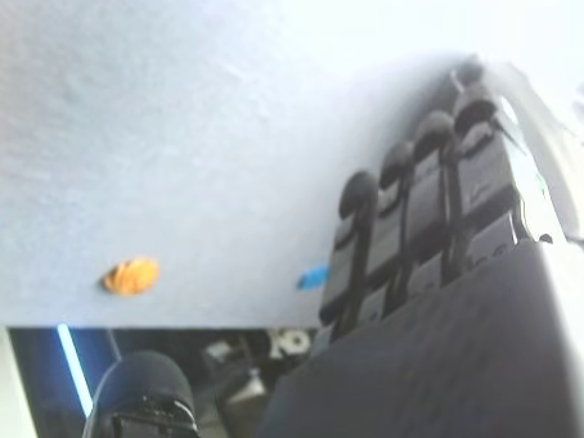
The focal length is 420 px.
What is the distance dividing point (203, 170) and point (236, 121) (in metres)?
0.05

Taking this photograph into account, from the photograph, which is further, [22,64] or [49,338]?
[49,338]

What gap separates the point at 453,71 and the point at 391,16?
11.3 centimetres

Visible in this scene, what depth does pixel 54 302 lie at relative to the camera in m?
0.38

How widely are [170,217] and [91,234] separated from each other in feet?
0.18

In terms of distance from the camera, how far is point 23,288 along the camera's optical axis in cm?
34.7

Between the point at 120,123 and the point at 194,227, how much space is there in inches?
5.33

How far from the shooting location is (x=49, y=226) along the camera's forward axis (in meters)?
0.31

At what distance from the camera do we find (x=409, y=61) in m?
0.35

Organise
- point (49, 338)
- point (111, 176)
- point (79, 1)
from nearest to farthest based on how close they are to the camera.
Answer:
point (79, 1), point (111, 176), point (49, 338)

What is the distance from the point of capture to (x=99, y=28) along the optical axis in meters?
0.23

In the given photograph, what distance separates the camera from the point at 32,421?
56.0 centimetres

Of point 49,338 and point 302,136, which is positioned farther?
point 49,338

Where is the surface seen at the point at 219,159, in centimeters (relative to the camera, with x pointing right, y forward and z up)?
(-5.3, 33.6, 4.4)

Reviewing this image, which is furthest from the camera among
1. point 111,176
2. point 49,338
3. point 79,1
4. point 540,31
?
point 49,338

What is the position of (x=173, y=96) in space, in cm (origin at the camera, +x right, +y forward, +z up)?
(-6.9, 27.4, 7.2)

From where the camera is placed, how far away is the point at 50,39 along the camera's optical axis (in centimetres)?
21.9

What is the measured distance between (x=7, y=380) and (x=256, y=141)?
48.8cm

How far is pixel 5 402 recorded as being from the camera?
563mm

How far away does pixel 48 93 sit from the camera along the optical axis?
0.24 meters

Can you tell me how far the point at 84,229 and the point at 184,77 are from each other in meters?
0.14

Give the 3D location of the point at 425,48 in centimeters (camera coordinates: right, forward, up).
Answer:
(10.8, 34.1, 13.9)
